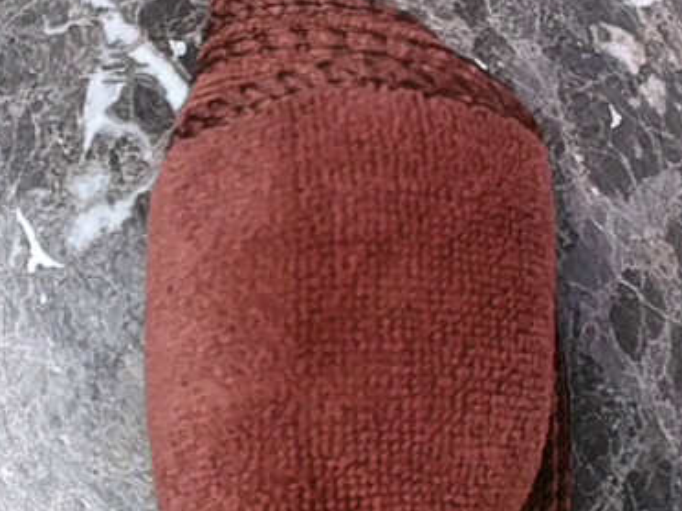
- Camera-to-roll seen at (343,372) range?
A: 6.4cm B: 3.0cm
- A
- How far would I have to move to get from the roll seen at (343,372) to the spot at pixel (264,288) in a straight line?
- 1.2cm.
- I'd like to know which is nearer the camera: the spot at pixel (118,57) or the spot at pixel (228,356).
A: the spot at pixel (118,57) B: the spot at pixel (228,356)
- B
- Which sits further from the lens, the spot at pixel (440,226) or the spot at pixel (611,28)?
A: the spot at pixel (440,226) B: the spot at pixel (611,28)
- B
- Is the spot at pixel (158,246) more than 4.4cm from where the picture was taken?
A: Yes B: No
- A
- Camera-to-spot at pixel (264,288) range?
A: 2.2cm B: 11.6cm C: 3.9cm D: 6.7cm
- D
